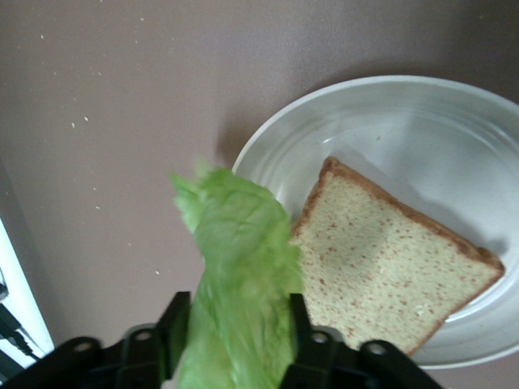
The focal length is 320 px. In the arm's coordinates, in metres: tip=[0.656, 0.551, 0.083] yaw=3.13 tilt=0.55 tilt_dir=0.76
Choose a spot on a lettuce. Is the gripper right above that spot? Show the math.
Lettuce: pixel (238, 348)
Going straight down, the gripper lands at: (240, 310)
Offset right in the picture ≈ 0.015 m
Offset up in the picture ≈ 0.013 m, ignoring height (the point only appears below the landing spot because of the viewpoint)
Picture right, in the arm's axes = (cos(yaw), sin(yaw)) = (cos(3.13), sin(3.13)) = (-1.000, 0.012)
Picture up, in the arm's axes = (-sin(yaw), cos(yaw)) = (-0.012, -1.000)
Move = offset right × picture right + offset up × picture up = 0.015 × (-1.000, 0.012) + 0.013 × (-0.012, -1.000) = (-0.015, -0.013) m
Target = tip + move = (0.656, 0.551) + (-0.015, -0.013) = (0.641, 0.538) m
Distance to move = √((-0.015)² + (-0.013)²) = 0.01985 m
Lined up (within 0.02 m)? 0.01985 < 0.02, so yes
